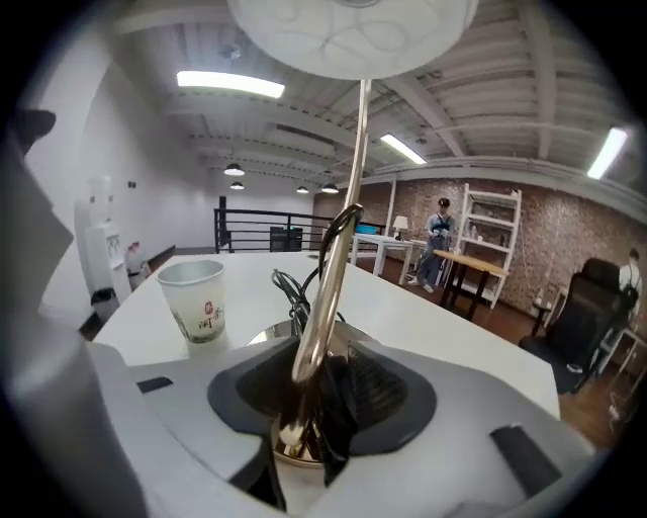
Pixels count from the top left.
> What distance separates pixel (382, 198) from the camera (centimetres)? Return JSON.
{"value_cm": 450.8}
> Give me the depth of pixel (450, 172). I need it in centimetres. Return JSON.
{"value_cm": 266.7}
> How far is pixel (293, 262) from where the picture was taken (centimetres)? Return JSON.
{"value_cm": 53.5}
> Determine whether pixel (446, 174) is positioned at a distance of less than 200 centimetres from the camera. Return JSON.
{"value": false}
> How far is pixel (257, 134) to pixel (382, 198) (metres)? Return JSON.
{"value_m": 3.992}
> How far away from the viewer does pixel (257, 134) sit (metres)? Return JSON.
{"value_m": 2.901}
